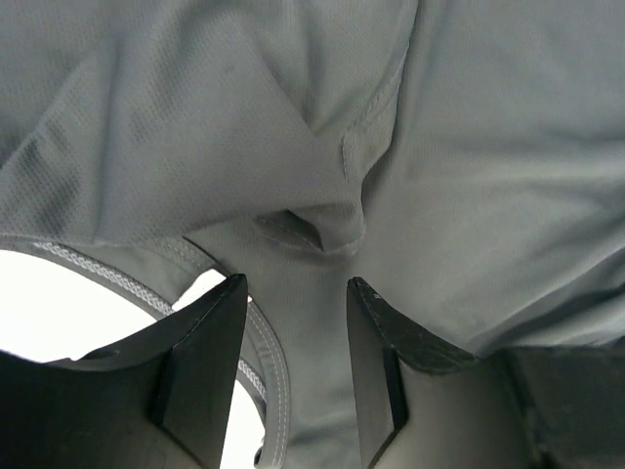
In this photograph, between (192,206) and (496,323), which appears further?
(496,323)

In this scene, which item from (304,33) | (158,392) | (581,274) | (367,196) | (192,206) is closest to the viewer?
(158,392)

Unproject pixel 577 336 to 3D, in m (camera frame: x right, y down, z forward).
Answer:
(0.143, 0.051, 0.200)

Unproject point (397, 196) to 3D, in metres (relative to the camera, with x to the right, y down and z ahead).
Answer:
(0.041, -0.020, 0.173)

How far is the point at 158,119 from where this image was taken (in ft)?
0.374

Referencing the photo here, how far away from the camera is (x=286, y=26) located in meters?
0.132

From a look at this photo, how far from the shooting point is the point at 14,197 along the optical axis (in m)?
0.114

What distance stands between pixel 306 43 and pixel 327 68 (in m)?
0.012

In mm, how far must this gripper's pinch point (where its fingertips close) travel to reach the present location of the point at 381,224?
53

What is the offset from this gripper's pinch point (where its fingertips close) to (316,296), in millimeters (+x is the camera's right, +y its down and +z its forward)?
(10, 10, 33)

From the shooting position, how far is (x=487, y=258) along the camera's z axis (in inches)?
7.63

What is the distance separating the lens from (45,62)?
0.130 metres

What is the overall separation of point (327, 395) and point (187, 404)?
0.459 feet

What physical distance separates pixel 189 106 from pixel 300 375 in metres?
0.143

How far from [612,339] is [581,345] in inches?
0.62

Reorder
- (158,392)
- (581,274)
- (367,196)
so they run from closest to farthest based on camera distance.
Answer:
(158,392) → (367,196) → (581,274)

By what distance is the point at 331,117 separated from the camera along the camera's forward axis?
146 mm

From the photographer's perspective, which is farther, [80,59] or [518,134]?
[518,134]

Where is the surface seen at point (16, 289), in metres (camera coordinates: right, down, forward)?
(-0.123, 0.021, 0.158)

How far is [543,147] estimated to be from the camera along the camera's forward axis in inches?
6.94

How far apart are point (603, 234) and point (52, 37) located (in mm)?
253

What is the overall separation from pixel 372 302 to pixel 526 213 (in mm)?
122

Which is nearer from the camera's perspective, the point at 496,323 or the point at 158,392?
the point at 158,392

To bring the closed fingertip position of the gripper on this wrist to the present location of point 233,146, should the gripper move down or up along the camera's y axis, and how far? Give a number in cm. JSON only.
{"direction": "up", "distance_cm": 4.6}

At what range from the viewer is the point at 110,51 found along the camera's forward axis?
0.125m

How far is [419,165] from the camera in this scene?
169mm

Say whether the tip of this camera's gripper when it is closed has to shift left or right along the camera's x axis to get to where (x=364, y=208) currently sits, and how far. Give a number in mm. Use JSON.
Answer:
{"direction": "right", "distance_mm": 31}
